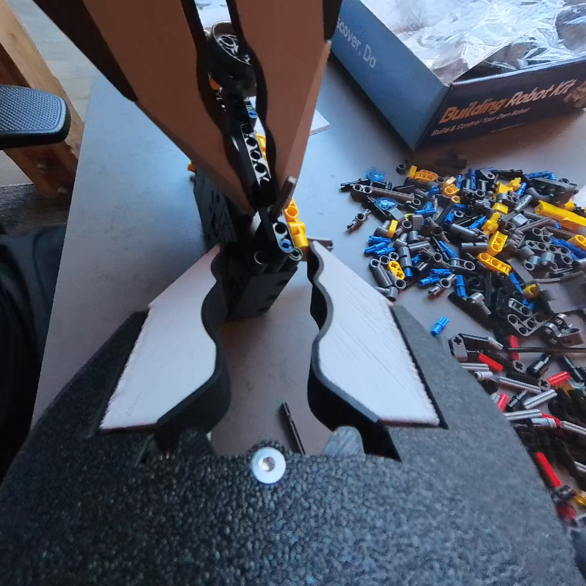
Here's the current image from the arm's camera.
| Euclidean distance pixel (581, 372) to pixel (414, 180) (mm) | 170 |
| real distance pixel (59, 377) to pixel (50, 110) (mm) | 297 |
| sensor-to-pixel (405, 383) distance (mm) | 74 |
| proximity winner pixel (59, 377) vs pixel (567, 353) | pixel (59, 377) |
